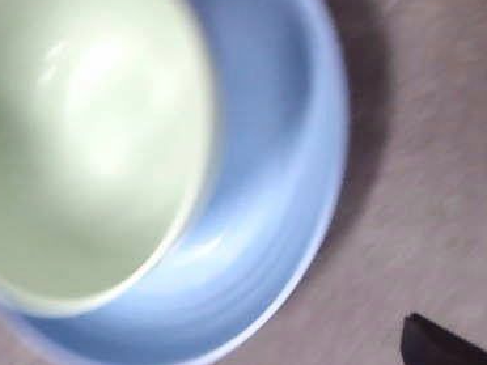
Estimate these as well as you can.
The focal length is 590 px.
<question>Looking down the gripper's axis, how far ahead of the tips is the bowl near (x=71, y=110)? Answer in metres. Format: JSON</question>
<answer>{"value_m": 0.186}</answer>
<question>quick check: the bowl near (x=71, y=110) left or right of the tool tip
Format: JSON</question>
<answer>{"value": "left"}</answer>
